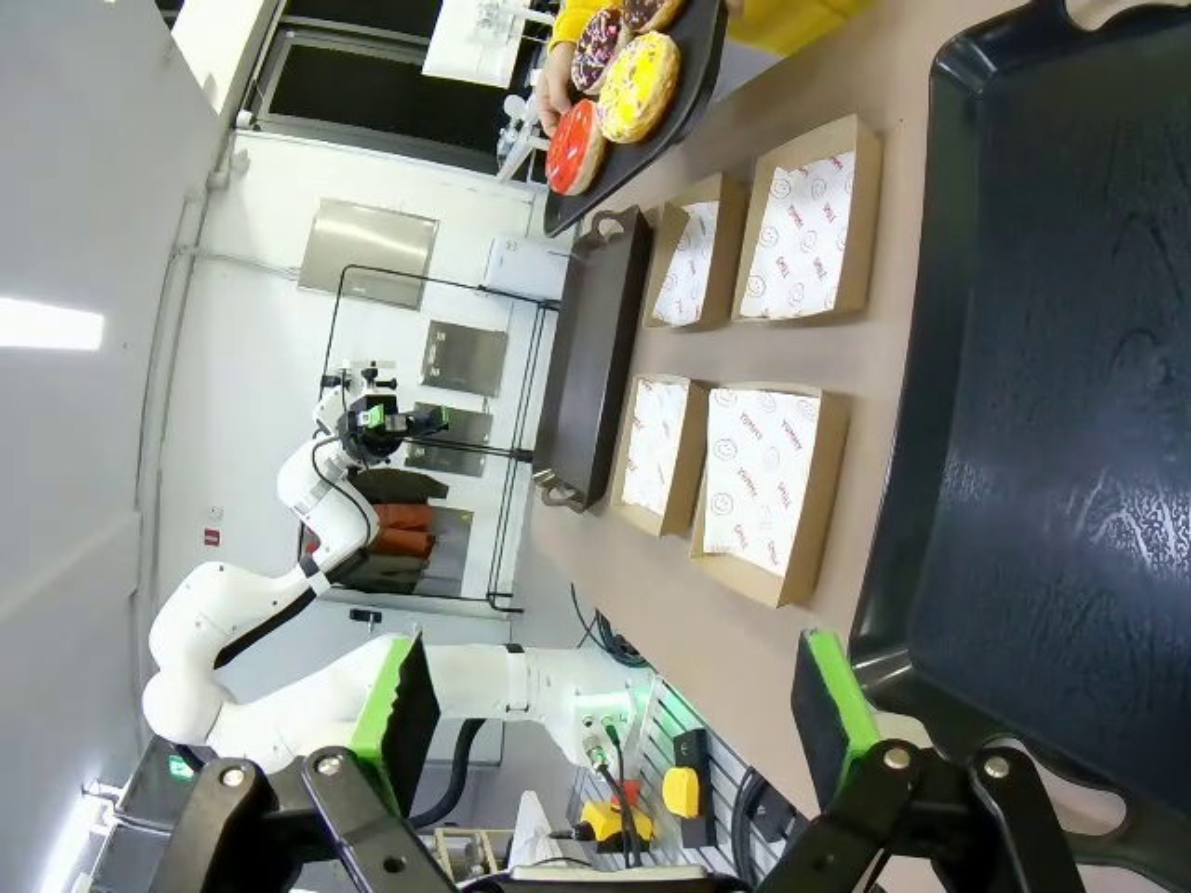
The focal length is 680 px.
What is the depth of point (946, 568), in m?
0.32
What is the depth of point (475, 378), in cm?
425.7
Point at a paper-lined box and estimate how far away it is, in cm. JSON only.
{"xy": [663, 436], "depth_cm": 64.3}
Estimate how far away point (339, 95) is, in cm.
369.1
